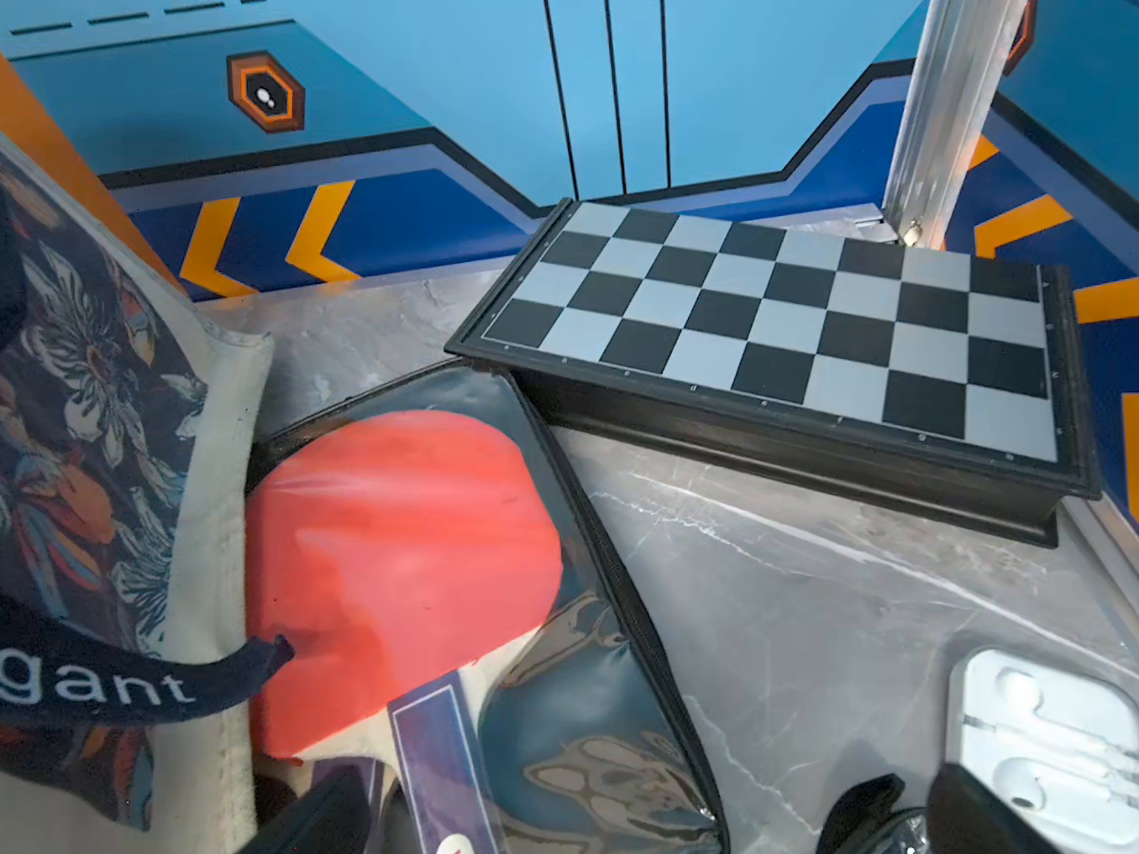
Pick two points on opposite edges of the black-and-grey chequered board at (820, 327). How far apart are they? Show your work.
Physical size ≈ 29.1 cm
Edge pixels: (521, 279), (1049, 365)
Apparent size = sqrt((1049 - 521)^2 + (365 - 279)^2) = 535 px
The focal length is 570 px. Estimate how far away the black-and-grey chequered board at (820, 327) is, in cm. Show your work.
Distance = focal length * physical size / apparent size = 570 * 29.1 / 535 = 31.0 cm
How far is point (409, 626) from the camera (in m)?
0.235
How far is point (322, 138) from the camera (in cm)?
39.7
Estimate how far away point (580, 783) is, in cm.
19.6
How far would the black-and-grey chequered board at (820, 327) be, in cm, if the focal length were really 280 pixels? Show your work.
Distance = focal length * physical size / apparent size = 280 * 29.1 / 535 = 15.2 cm
